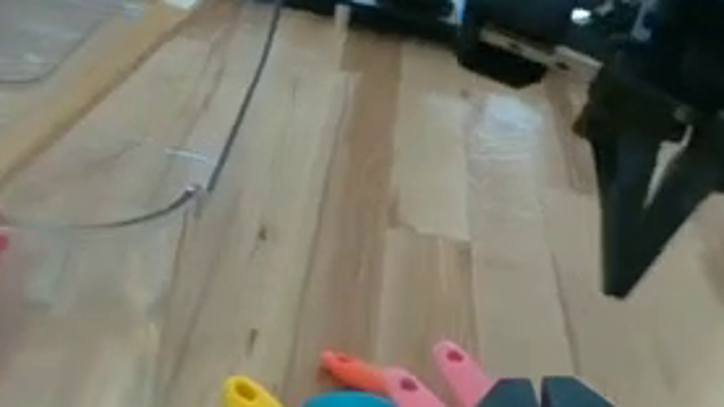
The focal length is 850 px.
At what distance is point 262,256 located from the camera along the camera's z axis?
39.3 centimetres

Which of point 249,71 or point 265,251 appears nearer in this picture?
point 265,251

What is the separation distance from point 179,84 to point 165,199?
0.13 metres

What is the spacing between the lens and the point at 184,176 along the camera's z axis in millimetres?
442

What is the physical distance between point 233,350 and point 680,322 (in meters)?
0.22

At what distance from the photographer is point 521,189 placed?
497 millimetres

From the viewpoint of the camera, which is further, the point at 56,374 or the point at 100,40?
the point at 100,40

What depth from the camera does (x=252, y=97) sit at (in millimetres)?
532

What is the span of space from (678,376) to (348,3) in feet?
1.37

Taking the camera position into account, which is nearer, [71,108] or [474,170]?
[71,108]

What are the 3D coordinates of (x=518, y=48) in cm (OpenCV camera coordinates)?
(6.3, -6.2, 33.8)

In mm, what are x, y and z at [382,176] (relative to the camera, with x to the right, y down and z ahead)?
(13, -15, 480)

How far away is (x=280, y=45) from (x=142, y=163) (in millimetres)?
196

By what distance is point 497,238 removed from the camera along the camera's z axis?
443 mm

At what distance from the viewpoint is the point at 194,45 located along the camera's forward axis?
58.4cm

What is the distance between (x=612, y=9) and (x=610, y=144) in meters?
0.05

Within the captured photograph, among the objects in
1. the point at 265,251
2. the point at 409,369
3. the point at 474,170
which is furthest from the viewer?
the point at 474,170

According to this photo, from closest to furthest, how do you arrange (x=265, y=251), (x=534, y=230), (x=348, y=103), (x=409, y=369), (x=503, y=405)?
1. (x=503, y=405)
2. (x=409, y=369)
3. (x=265, y=251)
4. (x=534, y=230)
5. (x=348, y=103)

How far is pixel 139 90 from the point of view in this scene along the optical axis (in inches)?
20.34

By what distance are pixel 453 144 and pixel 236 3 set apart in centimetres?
23.2

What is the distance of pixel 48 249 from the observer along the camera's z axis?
0.715ft

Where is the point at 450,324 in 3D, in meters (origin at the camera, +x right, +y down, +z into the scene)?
(0.040, 0.054, 0.374)

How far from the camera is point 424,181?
0.48 m
